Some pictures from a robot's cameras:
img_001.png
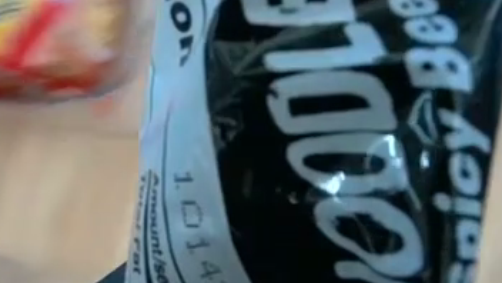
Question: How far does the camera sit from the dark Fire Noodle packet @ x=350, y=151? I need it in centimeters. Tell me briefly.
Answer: It's 5.4 cm away.

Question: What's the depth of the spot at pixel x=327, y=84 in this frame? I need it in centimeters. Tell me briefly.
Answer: Maybe 5.4 cm.

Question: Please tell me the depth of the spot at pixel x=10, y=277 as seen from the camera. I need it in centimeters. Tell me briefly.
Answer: It's 29.1 cm away.

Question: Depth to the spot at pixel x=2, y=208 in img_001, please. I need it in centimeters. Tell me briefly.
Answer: Approximately 30.4 cm.

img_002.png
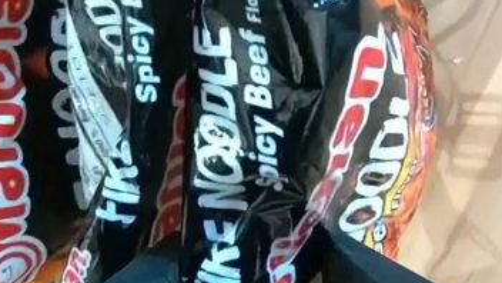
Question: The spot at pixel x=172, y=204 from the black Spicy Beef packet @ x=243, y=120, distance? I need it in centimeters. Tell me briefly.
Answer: Around 2.6 cm.

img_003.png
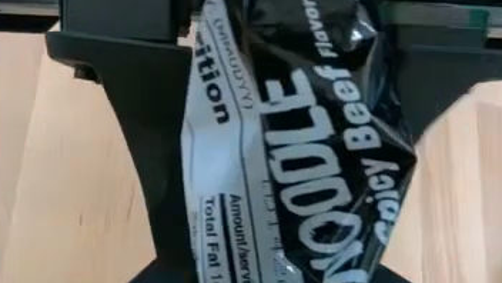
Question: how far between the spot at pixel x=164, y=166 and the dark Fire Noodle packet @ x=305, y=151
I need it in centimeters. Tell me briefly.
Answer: 4.3 cm

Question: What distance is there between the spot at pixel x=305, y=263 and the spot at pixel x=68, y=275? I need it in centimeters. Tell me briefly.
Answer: I'd say 18.3 cm.

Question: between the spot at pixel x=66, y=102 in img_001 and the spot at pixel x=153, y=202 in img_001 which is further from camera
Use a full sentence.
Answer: The more distant is the spot at pixel x=66, y=102 in img_001.

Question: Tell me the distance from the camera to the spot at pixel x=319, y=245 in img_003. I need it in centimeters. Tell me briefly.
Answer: About 7.1 cm from the camera.

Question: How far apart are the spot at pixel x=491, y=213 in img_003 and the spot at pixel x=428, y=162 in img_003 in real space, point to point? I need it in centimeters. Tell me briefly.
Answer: roughly 5.3 cm

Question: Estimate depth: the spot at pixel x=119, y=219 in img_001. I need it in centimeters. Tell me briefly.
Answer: 30.3 cm or so.

